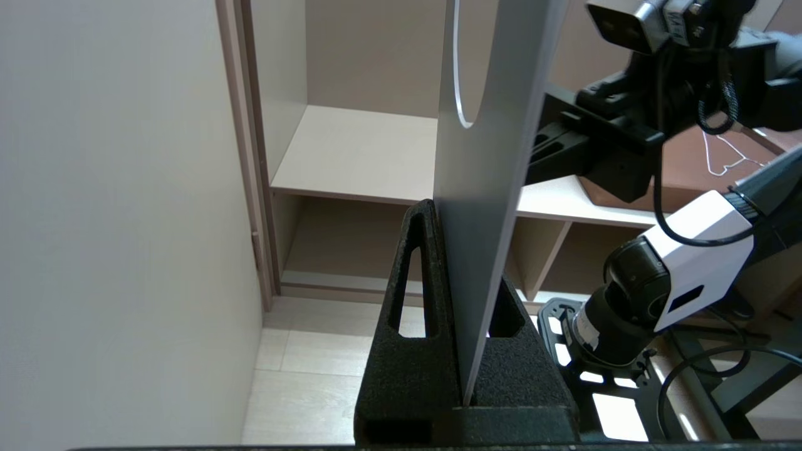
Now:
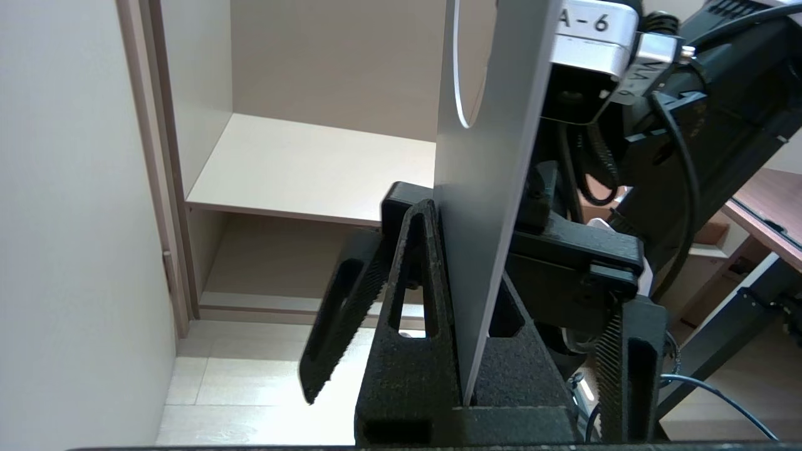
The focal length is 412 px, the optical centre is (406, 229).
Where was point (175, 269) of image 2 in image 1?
[262, 247]
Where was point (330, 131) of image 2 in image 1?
[397, 117]
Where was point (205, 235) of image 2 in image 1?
[285, 217]
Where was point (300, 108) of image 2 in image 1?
[368, 96]
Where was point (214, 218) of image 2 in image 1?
[294, 202]
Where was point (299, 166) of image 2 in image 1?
[369, 152]
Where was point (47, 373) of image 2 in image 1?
[174, 328]
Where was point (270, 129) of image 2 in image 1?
[341, 118]
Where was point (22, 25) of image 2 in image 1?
[155, 36]
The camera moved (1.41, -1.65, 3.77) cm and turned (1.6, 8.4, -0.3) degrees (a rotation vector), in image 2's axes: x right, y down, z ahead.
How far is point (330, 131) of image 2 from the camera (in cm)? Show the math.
Match in image 1: (397, 117)
Lens distortion: small
Without the rotation = (397, 117) rotated by (-1.6, -8.4, 0.3) degrees = (337, 128)
Parallax in x = 337 - 330 = 7 px, too small to triangulate
Depth: about 130.9 cm
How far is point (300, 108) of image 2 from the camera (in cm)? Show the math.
Match in image 1: (368, 96)
Lens distortion: small
Without the rotation = (368, 96) rotated by (-1.6, -8.4, 0.3) degrees = (307, 105)
Parallax in x = 307 - 300 = 7 px, too small to triangulate
Depth: about 127.4 cm
